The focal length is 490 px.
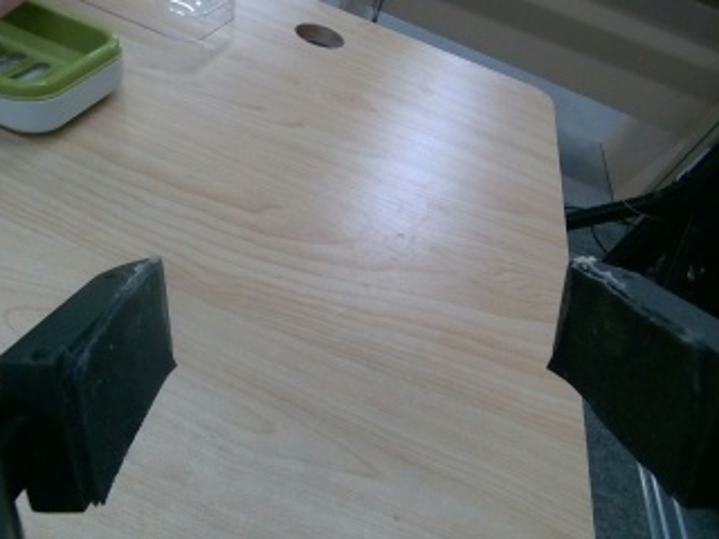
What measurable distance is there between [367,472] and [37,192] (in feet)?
0.72

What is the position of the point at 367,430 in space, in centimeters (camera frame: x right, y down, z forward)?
(0.3, 7.1, 21.7)

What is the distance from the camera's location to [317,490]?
19.3 centimetres

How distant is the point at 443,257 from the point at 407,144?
0.388 ft

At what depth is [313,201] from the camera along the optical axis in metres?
0.31

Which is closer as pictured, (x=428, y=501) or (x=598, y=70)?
(x=428, y=501)

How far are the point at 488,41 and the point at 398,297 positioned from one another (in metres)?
1.45

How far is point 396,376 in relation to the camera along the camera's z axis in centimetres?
24.0

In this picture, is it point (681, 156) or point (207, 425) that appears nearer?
point (207, 425)

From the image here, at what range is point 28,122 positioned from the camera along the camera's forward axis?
0.26 m

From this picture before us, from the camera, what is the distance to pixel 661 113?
1538 mm

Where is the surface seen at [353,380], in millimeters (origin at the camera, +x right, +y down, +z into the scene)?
(-3, 53, 231)

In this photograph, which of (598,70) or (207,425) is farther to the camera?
(598,70)

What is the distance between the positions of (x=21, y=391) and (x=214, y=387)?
153 mm

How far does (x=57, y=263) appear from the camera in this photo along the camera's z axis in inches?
8.83

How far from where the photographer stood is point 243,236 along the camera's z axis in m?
0.27

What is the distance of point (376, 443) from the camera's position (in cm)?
21.4

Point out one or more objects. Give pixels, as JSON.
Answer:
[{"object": "lid", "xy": [176, 16]}]
